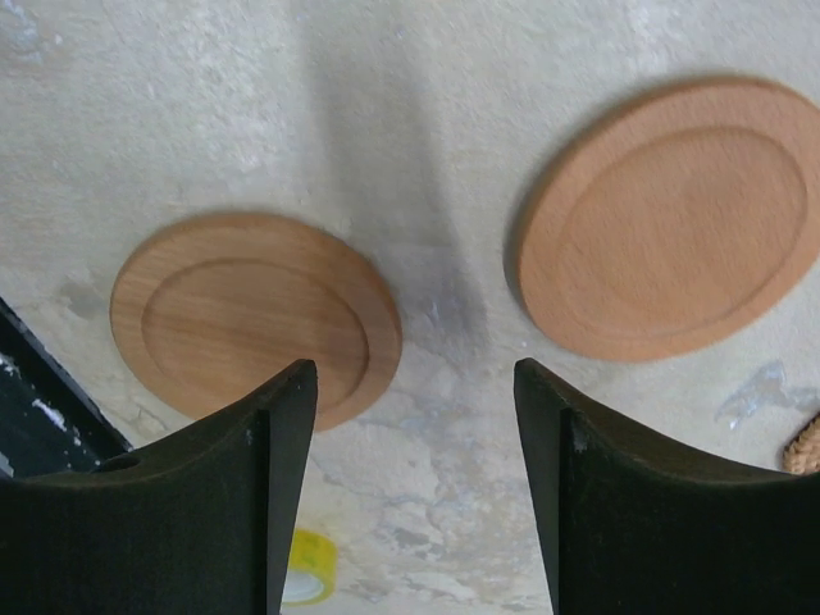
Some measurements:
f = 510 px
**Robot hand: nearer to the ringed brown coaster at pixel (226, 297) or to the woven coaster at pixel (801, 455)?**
Of the ringed brown coaster at pixel (226, 297) and the woven coaster at pixel (801, 455), the one closer to the gripper's fingertips is the ringed brown coaster.

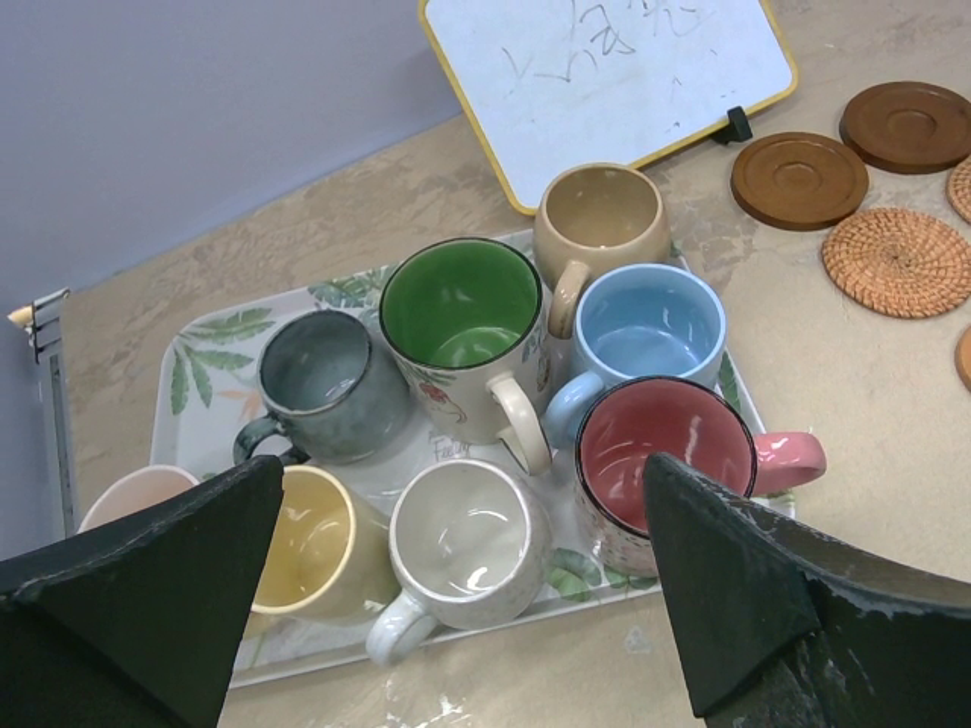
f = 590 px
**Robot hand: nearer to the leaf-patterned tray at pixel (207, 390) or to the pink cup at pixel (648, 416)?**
Of the leaf-patterned tray at pixel (207, 390) and the pink cup at pixel (648, 416), the one closer to the gripper's fingertips is the pink cup.

